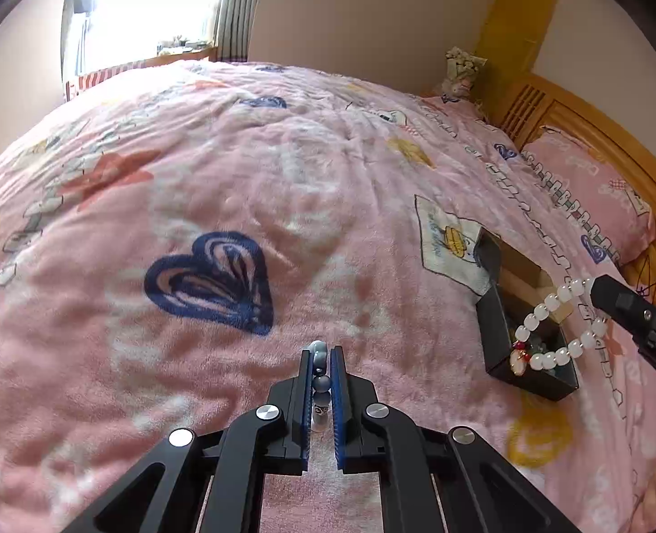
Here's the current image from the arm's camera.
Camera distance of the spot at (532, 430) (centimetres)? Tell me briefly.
The depth of the spot at (532, 430) is 19.8 cm.

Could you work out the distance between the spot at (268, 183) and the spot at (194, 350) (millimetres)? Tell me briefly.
The estimated distance from the spot at (194, 350) to the spot at (268, 183) is 233 mm.

